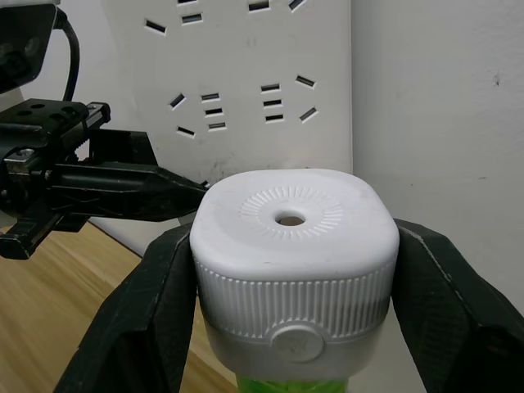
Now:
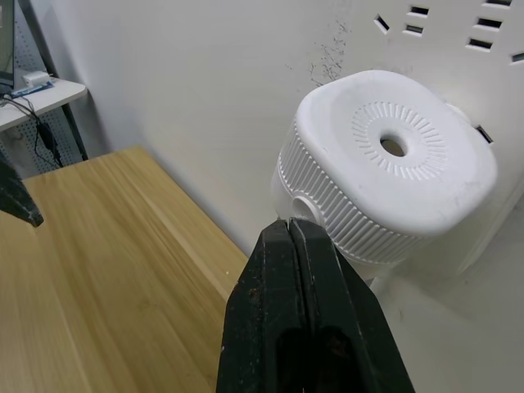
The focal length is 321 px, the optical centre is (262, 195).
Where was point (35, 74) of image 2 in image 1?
out of view
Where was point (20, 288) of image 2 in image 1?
out of view
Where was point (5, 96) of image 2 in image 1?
out of view
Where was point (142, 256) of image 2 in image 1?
[78, 309]
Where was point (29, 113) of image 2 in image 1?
out of view
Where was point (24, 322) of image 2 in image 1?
out of view
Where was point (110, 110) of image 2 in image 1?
hidden
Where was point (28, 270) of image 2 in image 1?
out of view
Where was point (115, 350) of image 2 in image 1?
out of view
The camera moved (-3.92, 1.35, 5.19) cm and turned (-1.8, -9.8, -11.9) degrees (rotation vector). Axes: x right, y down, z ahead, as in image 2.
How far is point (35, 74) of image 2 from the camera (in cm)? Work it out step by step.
In image 1: out of view, so can't triangulate
Depth by eye: about 85.3 cm
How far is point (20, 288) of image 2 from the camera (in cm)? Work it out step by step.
In image 1: out of view, so can't triangulate
Depth by eye: about 33.8 cm
